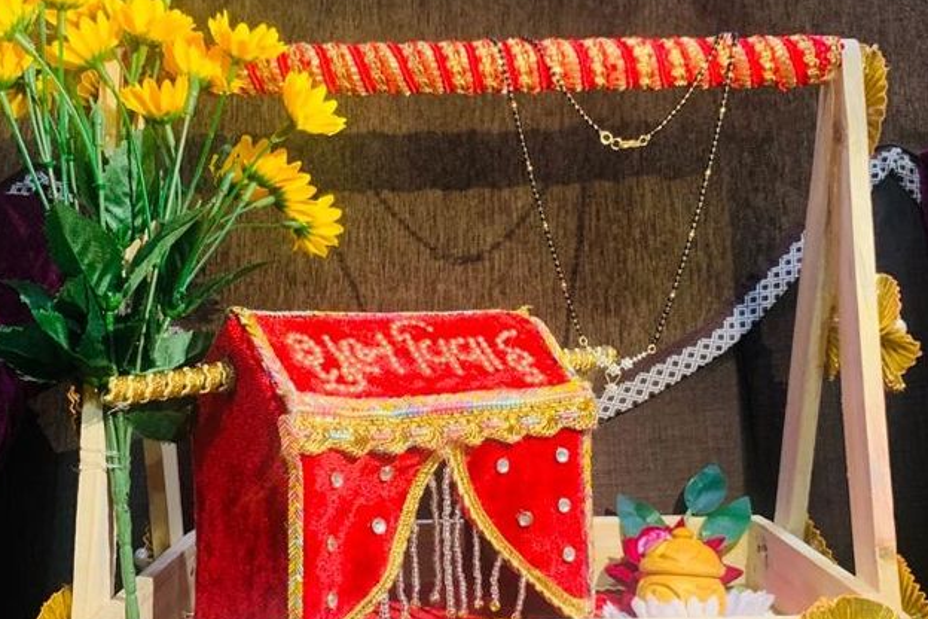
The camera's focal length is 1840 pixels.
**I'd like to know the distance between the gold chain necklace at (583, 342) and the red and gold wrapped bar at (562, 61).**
roughly 176 mm

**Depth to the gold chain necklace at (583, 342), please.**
roughly 1130 mm

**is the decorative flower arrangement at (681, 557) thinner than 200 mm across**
yes

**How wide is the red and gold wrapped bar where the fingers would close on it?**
roughly 26 mm

